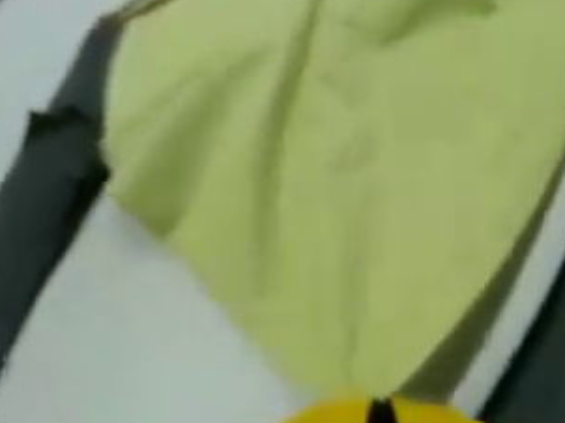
1. whether the surface at column 161, row 334 is farther from the viewer than the surface at column 440, row 8
Reply YES or NO.
NO
2. Need depth of the surface at column 309, row 42 from the camera. Roughly is fine. Don't use digits.
Twenty-five centimetres
3. Please tell me whether the surface at column 522, row 392 or the surface at column 304, row 47 is farther from the camera.
The surface at column 304, row 47
4. Compare the surface at column 294, row 399 with the surface at column 524, row 42: which one is closer to the camera?
The surface at column 294, row 399
5. In three-dimensional space, how far apart are the surface at column 440, row 8 and the surface at column 524, row 42? Roughly is fine. Don't use digits.
Six centimetres
6. Tell me how far it is between the surface at column 309, row 42 and the surface at column 294, row 399. Roughly is fine. Don't use digits.
Twenty-one centimetres
